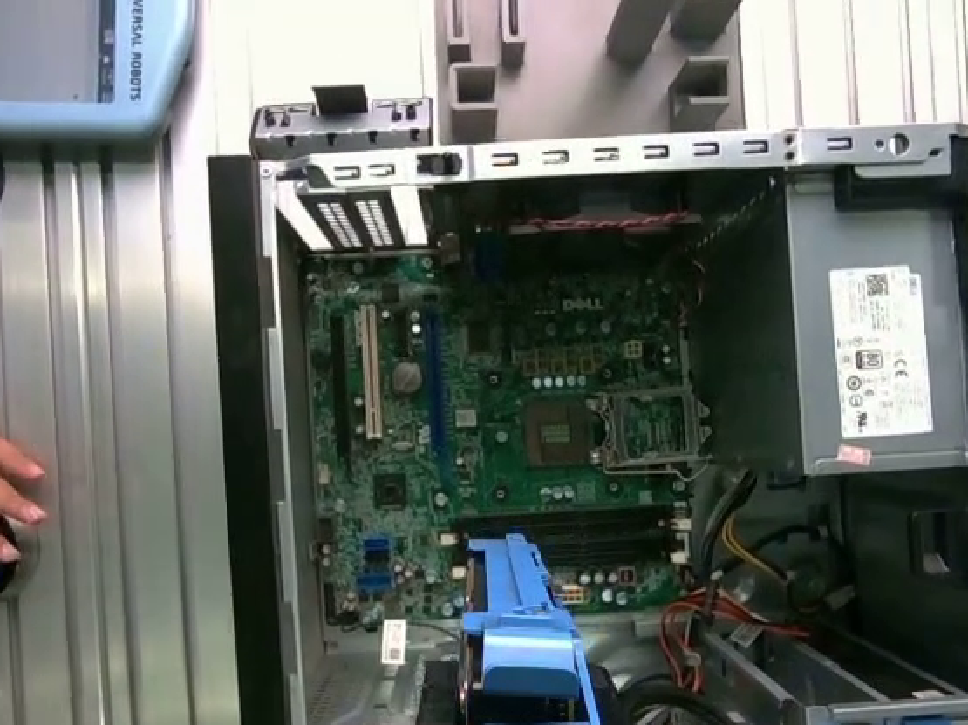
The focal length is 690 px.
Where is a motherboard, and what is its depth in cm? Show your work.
Pixel: (487, 408)
Edge pixels: (315, 444), (701, 427)
Size in pixels = sqrt((701 - 315)^2 + (444 - 427)^2) = 386 px
Actual size ≈ 24.7 cm
Depth = focal length * actual size / size in pixels = 690 * 24.7 / 386 = 44.2 cm
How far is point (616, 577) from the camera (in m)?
0.442
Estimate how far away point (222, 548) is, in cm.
46.8
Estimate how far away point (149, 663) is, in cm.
46.7
